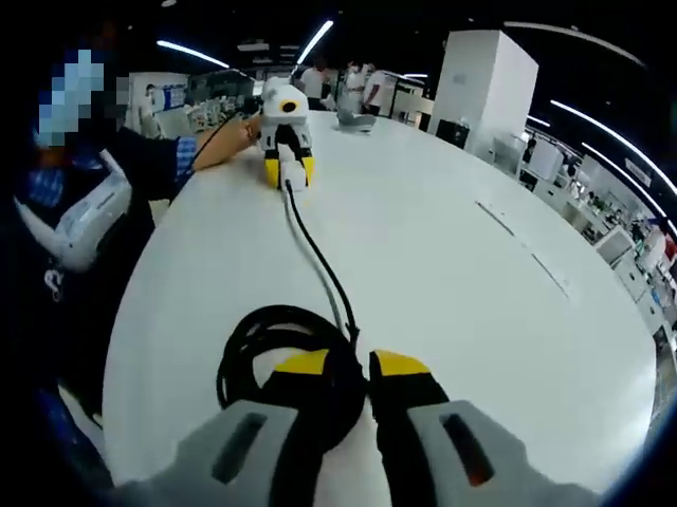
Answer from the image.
Weighing point <349, 172> against point <298, 292> for camera distance, the nearer is point <298, 292>.
Looking through the camera, point <187, 374> is about 0.109 meters away.
Comparing point <273, 302> with point <185, 223>, the nearer to the camera is point <273, 302>.
Measured from the camera, point <380, 311> is 0.183 meters away.
The camera depth at point <487, 104> is 1.900 meters.
